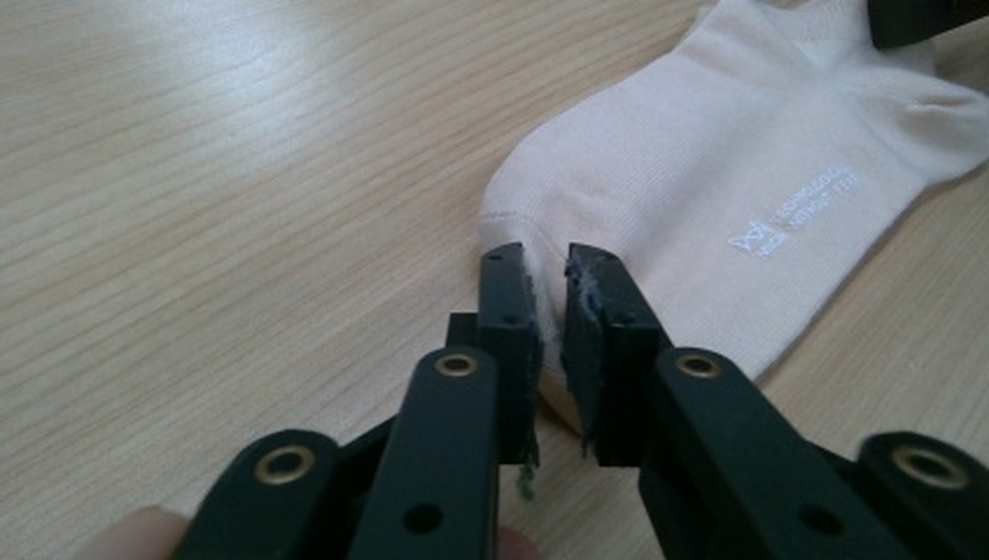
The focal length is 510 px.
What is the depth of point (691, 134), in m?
0.136
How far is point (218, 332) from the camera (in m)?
0.112
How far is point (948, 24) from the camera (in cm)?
16.4
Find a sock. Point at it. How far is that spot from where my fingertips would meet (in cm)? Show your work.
Where the fingertips would meet: at (537, 313), depth ≈ 11.4 cm
Sock: at (733, 169), depth ≈ 13.8 cm
Ahead = object depth − fingertip depth = 13.8 − 11.4 = 2.4 cm
Right of the fingertips ≈ 5.6 cm
Down from the fingertips ≈ -3.8 cm
Distance = √(ahead² + right² + down²) = √(2.4² + 5.6² + (-3.8)²) = 7.2 cm
